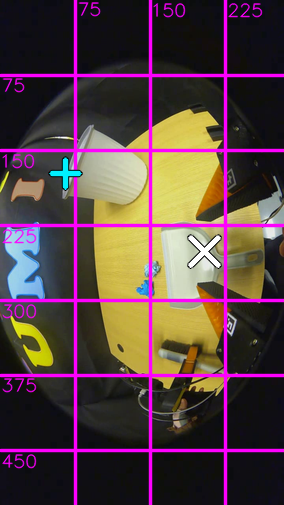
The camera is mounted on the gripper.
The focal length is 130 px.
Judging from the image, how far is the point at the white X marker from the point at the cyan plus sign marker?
77.5 cm
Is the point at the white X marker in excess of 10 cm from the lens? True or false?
true
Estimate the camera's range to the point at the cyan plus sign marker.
44.3 cm
